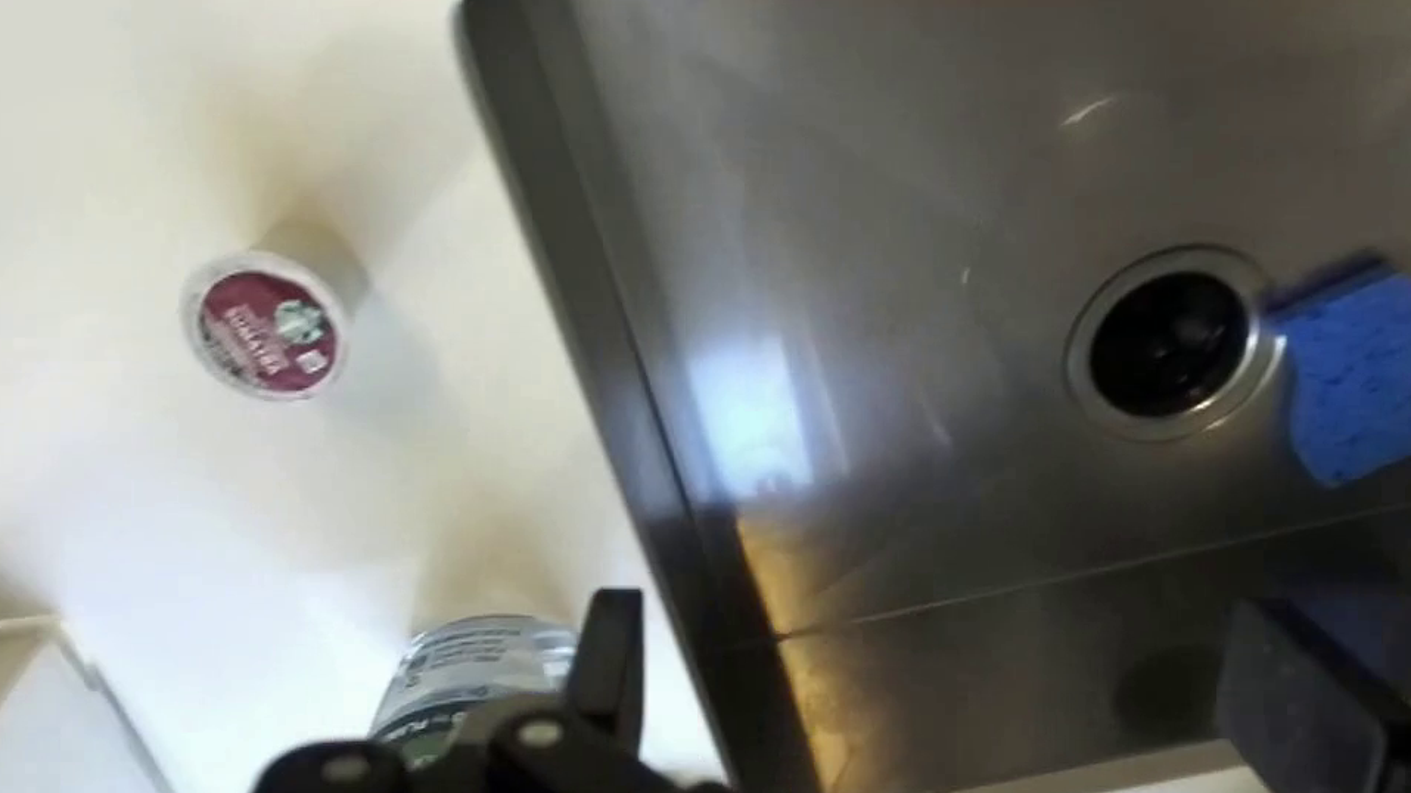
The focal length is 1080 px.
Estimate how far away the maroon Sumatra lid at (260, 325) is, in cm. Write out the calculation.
Physical size ≈ 4.5 cm
Opposite edges: (186, 325), (342, 325)
Size in pixels = 342 − 186 = 156 px
Depth = focal length × physical size ÷ size in pixels = 1080 × 4.5 ÷ 156 = 31.2 cm
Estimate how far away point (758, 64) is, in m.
0.484
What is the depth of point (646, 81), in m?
0.485
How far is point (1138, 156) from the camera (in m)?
0.519
